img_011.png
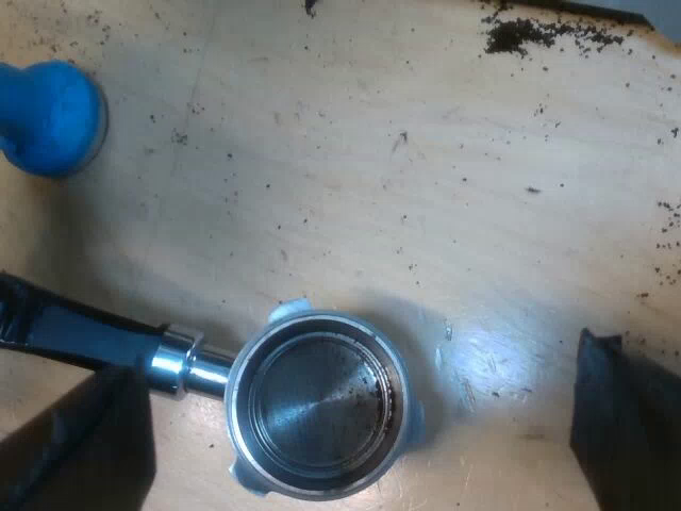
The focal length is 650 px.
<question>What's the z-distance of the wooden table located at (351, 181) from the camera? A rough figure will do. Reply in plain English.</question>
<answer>Roughly 25 cm from the viewpoint.</answer>
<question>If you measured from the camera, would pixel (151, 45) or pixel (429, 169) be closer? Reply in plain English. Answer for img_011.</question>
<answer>Pixel (429, 169) sits closer.</answer>
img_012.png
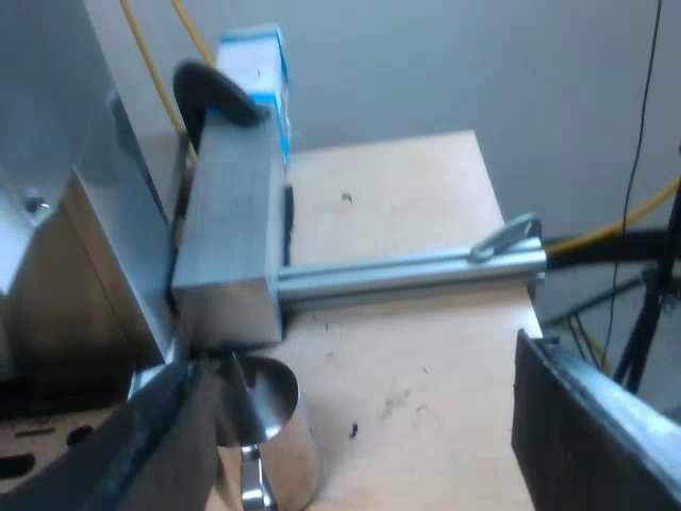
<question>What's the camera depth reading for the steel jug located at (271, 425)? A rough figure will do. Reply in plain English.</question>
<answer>41 cm, roughly.</answer>
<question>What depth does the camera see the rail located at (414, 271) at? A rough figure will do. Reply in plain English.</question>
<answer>59 cm from the camera.</answer>
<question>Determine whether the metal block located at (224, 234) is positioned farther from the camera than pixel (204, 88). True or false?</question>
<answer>False</answer>
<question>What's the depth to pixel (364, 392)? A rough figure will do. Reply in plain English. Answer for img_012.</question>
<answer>I'd say 53 cm.</answer>
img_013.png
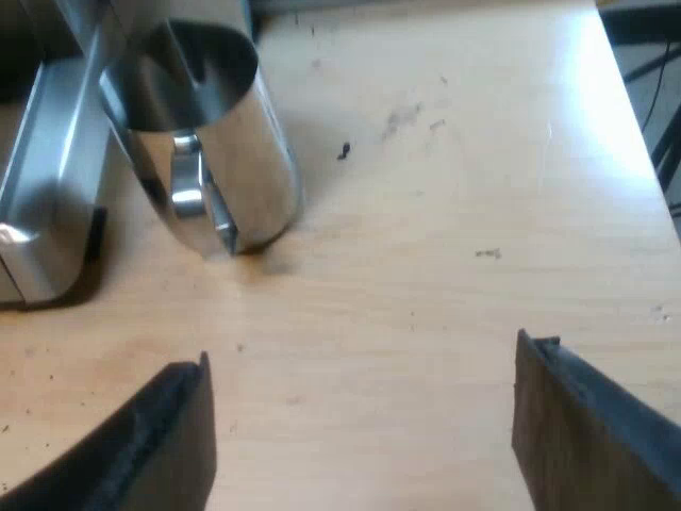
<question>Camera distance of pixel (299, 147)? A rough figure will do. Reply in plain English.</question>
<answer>That's 38 cm.</answer>
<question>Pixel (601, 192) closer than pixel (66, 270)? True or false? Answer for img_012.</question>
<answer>False</answer>
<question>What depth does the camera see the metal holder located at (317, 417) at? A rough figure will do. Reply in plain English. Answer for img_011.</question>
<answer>About 24 cm.</answer>
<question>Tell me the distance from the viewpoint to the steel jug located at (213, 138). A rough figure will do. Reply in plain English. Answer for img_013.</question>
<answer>Around 27 cm.</answer>
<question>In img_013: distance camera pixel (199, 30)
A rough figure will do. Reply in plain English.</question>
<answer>Around 31 cm.</answer>
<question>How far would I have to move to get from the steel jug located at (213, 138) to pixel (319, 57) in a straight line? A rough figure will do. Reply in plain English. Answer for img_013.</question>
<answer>It's about 18 cm.</answer>
